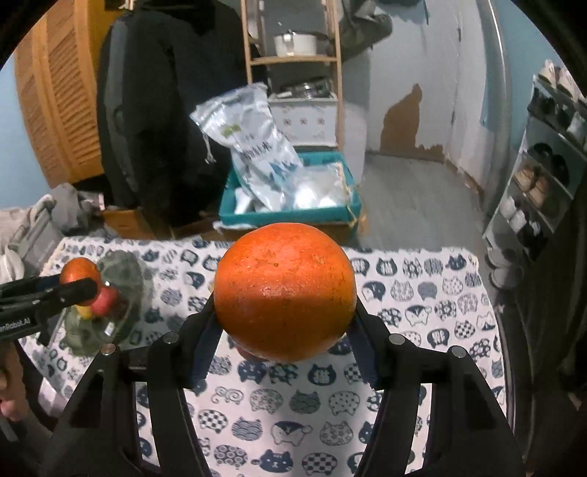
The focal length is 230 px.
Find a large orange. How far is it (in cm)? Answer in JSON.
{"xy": [284, 284], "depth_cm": 8.2}
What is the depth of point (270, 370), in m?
0.278
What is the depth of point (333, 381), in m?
0.258
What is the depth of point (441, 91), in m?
1.050
